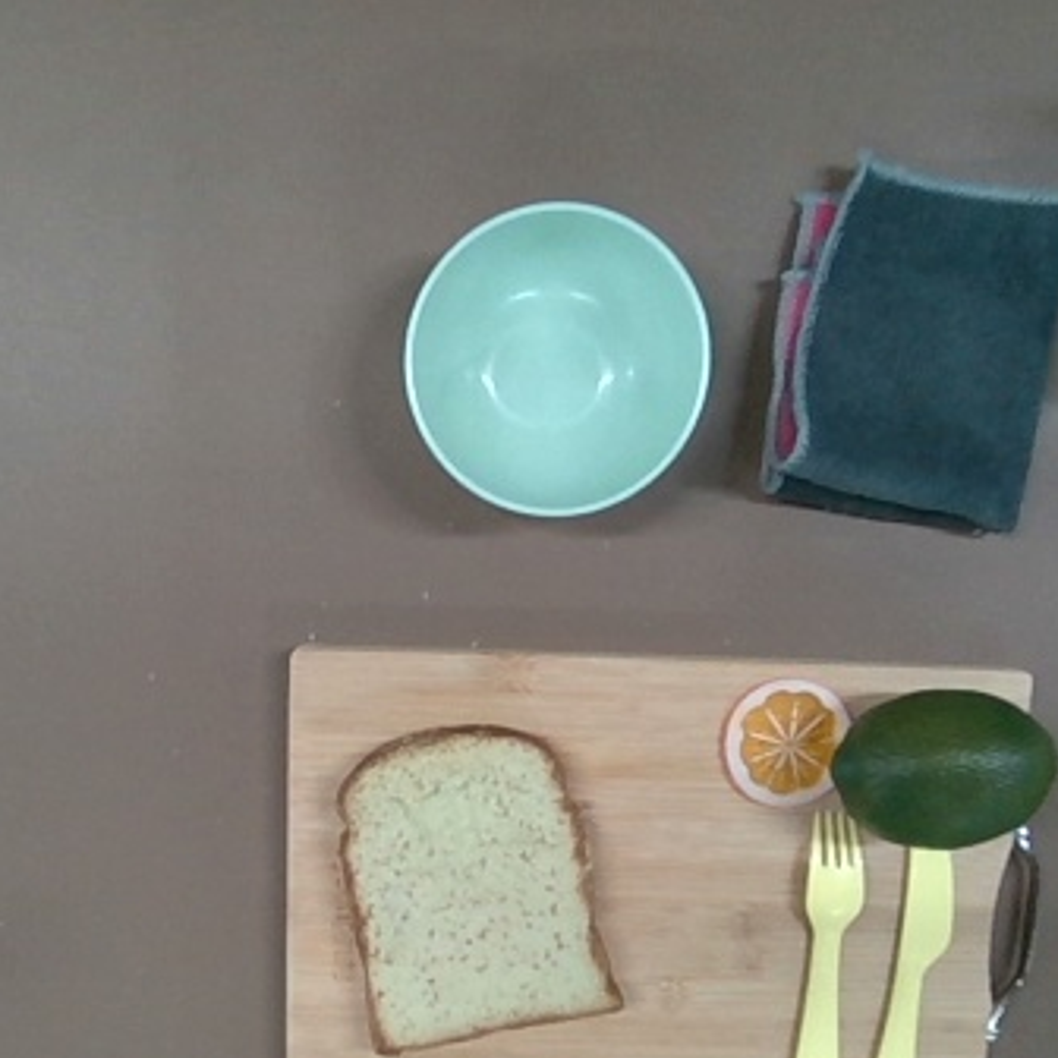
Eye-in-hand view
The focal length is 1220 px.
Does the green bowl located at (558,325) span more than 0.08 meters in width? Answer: Yes.
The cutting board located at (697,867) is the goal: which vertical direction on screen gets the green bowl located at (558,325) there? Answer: down
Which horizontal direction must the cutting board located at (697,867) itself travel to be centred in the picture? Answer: left
